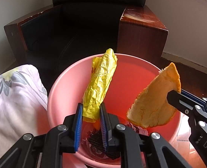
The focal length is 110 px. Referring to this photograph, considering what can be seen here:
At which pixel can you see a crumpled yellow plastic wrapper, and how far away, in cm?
(100, 85), 12.6 cm

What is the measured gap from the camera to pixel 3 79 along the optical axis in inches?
8.39

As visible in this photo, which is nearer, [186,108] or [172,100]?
[186,108]

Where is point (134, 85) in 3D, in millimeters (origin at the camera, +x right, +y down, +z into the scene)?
(76, 5, 277)

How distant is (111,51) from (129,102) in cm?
20.1

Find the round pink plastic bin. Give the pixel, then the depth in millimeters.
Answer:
(129, 70), 262 millimeters

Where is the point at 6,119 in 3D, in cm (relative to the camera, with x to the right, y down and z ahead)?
(-18.4, 7.3, 15.4)

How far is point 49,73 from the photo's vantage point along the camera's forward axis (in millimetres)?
543

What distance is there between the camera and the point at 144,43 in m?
0.382

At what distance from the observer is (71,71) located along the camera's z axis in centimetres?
21.7

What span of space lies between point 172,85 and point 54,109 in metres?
0.170

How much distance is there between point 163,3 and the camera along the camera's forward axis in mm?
731

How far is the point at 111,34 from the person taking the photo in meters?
0.706

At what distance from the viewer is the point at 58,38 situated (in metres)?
0.645

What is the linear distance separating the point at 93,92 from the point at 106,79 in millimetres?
22

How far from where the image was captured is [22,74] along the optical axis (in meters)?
0.240

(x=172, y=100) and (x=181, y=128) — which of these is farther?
(x=181, y=128)

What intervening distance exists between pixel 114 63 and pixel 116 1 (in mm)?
817

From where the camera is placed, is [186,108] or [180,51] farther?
[180,51]
